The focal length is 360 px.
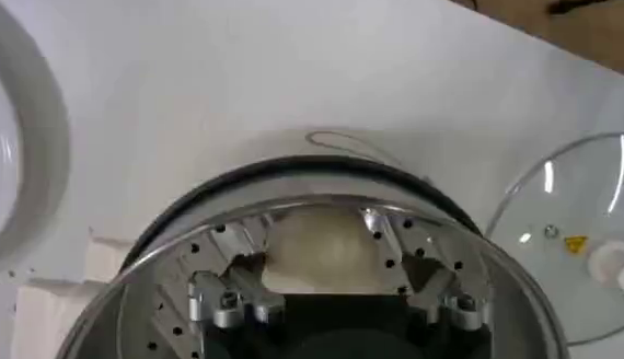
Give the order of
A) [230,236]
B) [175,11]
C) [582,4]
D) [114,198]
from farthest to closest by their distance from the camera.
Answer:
[582,4]
[114,198]
[175,11]
[230,236]

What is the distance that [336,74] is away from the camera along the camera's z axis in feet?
1.21

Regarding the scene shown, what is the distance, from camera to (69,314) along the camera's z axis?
20.0cm

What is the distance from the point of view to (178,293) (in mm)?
256

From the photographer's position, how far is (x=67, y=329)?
0.663ft

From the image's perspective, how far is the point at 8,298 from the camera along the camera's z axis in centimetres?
39.8

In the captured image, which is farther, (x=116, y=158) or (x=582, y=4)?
(x=582, y=4)

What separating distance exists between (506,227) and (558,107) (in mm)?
153

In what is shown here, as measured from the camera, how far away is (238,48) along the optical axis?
349 millimetres

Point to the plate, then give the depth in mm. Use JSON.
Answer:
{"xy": [8, 149], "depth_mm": 339}

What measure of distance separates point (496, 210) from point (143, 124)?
0.41 meters

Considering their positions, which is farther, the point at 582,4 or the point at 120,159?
the point at 582,4

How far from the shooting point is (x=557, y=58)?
397 mm

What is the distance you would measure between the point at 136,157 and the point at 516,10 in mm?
1239

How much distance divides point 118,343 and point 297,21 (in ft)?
1.01

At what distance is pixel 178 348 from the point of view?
27.2 cm

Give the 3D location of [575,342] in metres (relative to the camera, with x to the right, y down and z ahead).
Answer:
(0.386, 0.238, 0.517)

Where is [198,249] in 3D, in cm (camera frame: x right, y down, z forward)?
(-7.7, 4.7, 24.9)
